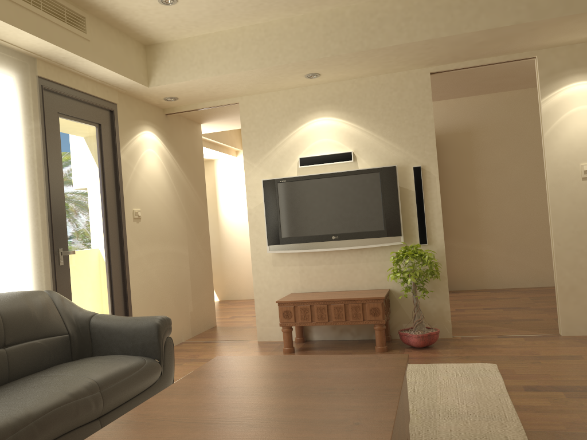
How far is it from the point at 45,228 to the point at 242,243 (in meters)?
5.19

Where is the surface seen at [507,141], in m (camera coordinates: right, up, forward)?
(3.24, 1.19, 7.71)

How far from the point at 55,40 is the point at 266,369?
9.24 ft

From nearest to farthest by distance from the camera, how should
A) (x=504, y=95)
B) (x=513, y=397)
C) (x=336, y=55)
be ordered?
(x=513, y=397)
(x=336, y=55)
(x=504, y=95)

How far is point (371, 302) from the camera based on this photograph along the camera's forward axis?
452cm

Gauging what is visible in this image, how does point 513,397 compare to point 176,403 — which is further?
point 513,397

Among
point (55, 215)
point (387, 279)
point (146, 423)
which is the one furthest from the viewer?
point (387, 279)

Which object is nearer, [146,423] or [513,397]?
[146,423]

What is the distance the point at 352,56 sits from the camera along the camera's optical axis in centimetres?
439

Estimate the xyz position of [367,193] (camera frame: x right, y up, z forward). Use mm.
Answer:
(720, 253, 4933)

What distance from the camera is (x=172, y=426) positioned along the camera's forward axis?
182 cm

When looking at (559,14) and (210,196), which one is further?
(210,196)

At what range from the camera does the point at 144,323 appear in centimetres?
333

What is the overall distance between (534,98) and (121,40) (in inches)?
237

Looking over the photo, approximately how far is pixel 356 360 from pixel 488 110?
6368 mm

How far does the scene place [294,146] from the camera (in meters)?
5.25

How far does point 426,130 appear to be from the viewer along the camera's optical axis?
4.89 meters

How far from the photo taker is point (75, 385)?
2558mm

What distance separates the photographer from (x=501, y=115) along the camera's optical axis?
773 centimetres

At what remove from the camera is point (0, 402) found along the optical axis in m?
2.32

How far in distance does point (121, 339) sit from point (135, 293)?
1.58 m

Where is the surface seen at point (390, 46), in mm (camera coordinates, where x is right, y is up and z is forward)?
(807, 1441, 4224)

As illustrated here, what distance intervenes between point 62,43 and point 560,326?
477cm
